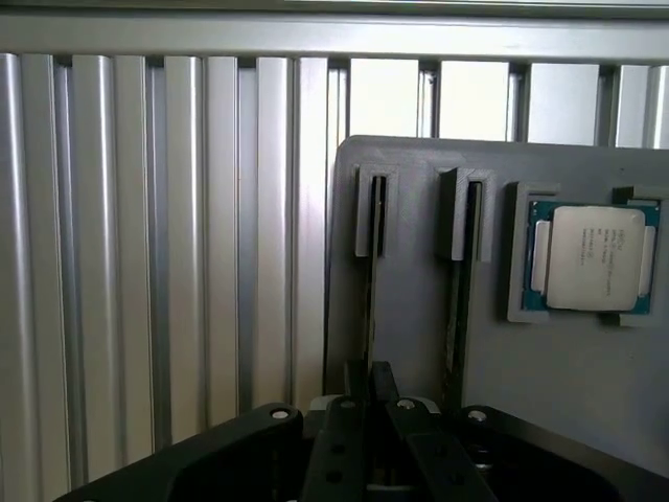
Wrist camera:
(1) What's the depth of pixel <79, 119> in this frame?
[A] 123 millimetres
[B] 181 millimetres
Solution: B
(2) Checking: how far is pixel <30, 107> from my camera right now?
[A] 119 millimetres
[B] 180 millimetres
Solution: B
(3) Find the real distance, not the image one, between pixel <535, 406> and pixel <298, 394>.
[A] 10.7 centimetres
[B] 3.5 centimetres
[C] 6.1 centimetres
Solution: A
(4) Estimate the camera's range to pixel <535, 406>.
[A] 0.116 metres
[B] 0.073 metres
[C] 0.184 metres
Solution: C
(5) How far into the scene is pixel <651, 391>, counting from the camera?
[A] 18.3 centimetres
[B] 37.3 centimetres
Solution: A
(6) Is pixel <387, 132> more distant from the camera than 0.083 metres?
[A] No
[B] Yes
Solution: B
